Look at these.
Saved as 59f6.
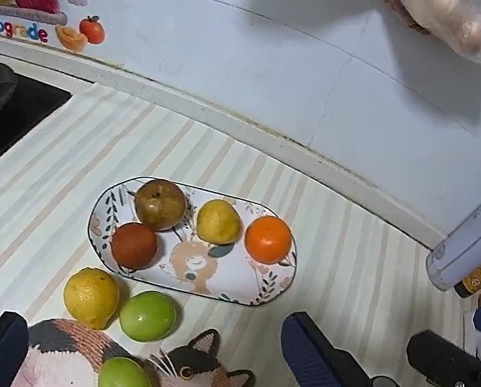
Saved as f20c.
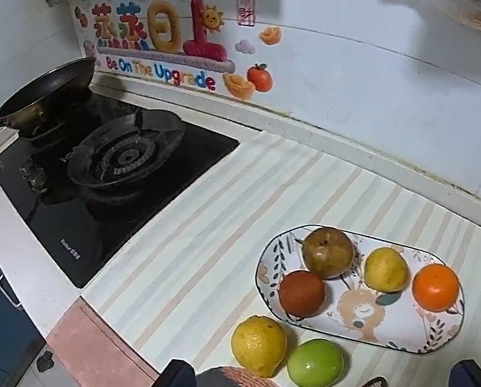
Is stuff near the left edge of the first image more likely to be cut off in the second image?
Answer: No.
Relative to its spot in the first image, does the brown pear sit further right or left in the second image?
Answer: Right.
